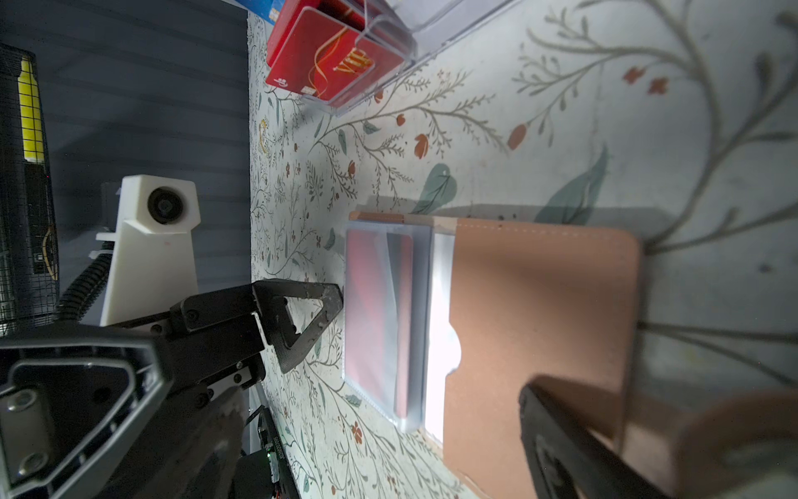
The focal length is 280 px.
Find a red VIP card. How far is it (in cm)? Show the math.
Location: (322, 59)
Endpoints: (284, 42), (370, 86)
Span in pixels = sqrt((370 - 284)^2 + (86 - 42)^2) = 97 px
Physical span ≈ 5.2 cm
Depth = focal length * physical span / span in pixels = 280 * 5.2 / 97 = 15.0 cm
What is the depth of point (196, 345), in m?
0.173
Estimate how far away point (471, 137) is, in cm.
11.8
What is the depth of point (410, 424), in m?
0.136
